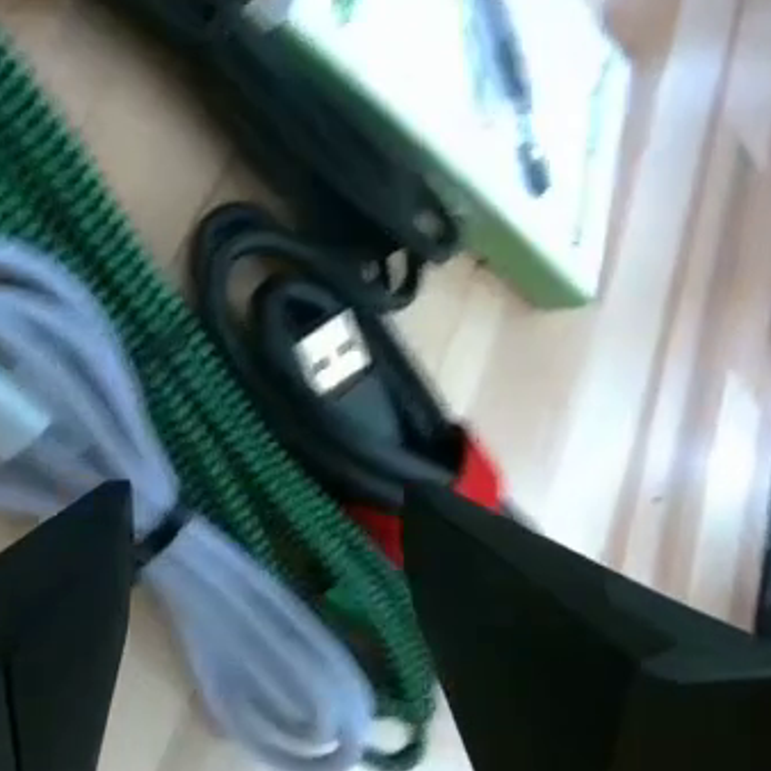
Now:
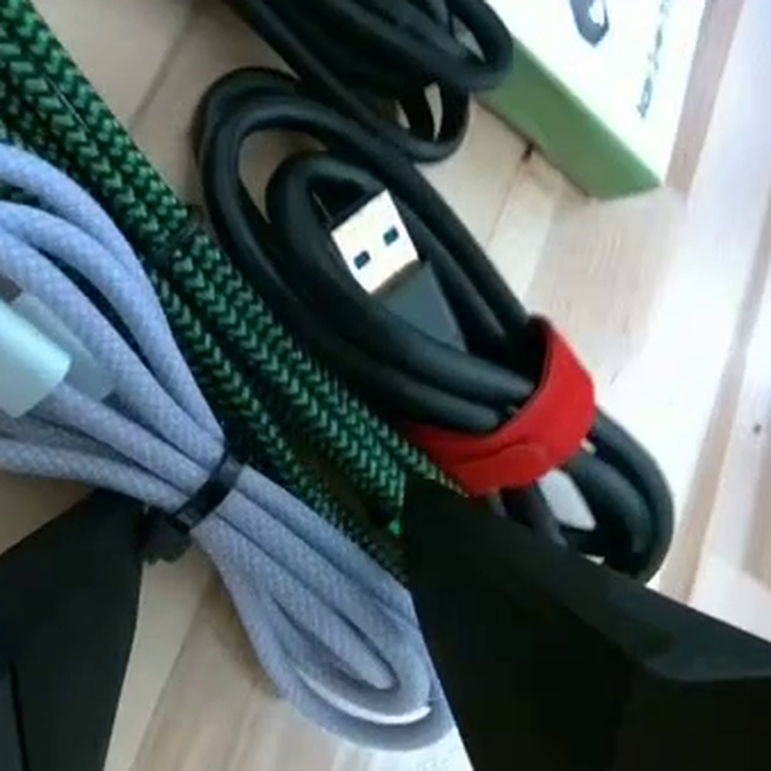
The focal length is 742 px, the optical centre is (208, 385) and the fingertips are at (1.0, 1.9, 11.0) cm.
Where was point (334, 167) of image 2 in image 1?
[305, 290]
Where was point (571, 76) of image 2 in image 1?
[518, 218]
